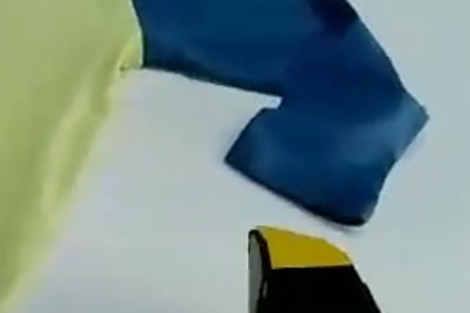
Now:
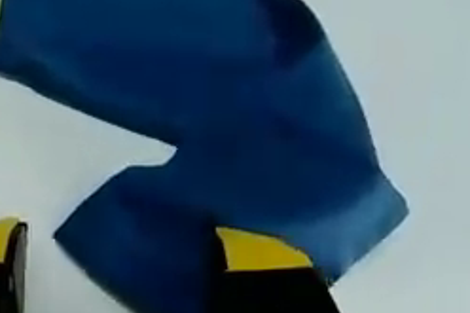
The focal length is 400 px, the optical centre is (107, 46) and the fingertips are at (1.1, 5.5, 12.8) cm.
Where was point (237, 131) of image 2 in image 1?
[317, 81]
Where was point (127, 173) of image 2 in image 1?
[259, 115]
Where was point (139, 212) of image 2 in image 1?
[274, 136]
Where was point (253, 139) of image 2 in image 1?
[327, 83]
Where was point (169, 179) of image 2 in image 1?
[286, 113]
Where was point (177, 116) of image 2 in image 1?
[278, 78]
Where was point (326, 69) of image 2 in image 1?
[361, 35]
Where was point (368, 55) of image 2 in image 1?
[398, 19]
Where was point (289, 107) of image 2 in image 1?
[341, 61]
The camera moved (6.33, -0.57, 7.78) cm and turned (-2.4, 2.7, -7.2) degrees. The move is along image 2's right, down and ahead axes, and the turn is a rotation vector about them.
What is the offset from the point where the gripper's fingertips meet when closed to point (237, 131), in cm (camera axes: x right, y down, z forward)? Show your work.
Same point in image 1: (317, 81)
Lens distortion: too large to triangulate
Depth: about 14.7 cm
Right of the camera: about 5.0 cm
Down from the camera: about 3.3 cm
Offset = (right, down, depth) - fingertips = (5.0, 3.3, 14.7) - (1.1, 5.5, 12.8) = (3.9, -2.2, 1.9) cm
Between the fingers? no
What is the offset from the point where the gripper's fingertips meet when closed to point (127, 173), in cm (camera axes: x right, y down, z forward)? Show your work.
Same point in image 1: (259, 115)
Lens distortion: too large to triangulate
Depth: about 13.5 cm
Right of the camera = (x - centre x) * depth / focal length = (127 - 107) * 13.5 / 400 = 0.7 cm
Down from the camera = (y - centre y) * depth / focal length = (173 - 46) * 13.5 / 400 = 4.3 cm
Offset = (right, down, depth) - fingertips = (0.7, 4.3, 13.5) - (1.1, 5.5, 12.8) = (-0.4, -1.2, 0.7) cm
Between the fingers? maybe
